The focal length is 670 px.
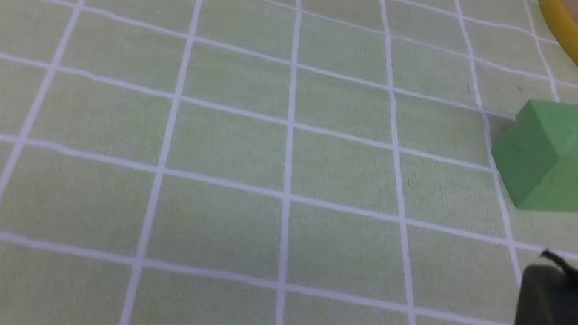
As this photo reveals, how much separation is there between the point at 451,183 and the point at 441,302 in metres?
0.06

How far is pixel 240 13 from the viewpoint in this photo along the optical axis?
0.32 meters

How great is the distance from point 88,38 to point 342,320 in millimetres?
154

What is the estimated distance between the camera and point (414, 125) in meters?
0.30

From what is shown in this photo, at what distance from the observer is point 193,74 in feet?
0.93

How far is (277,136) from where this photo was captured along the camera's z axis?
273 millimetres

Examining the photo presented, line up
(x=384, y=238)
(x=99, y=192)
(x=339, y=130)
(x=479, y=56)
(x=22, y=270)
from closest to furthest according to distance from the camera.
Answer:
(x=22, y=270) < (x=99, y=192) < (x=384, y=238) < (x=339, y=130) < (x=479, y=56)

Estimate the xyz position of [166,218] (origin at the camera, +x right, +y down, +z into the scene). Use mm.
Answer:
(-42, 19, 233)

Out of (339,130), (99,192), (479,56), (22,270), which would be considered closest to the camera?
(22,270)

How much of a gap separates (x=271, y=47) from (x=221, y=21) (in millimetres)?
27

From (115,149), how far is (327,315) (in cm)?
9.7

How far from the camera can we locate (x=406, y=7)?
36.5 centimetres

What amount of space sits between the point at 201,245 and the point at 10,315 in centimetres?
6.2

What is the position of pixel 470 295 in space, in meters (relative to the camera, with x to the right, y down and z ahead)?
(0.068, 0.050, 0.250)

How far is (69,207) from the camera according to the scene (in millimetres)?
226

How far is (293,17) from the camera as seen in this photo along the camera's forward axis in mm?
329

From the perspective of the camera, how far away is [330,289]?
0.766ft

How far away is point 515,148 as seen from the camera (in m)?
0.29

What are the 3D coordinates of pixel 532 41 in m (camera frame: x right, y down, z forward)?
(0.139, -0.069, 0.379)

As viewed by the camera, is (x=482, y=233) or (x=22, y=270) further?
(x=482, y=233)

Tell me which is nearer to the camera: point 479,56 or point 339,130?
point 339,130

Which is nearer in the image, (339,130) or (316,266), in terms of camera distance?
(316,266)

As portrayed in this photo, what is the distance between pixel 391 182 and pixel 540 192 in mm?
64
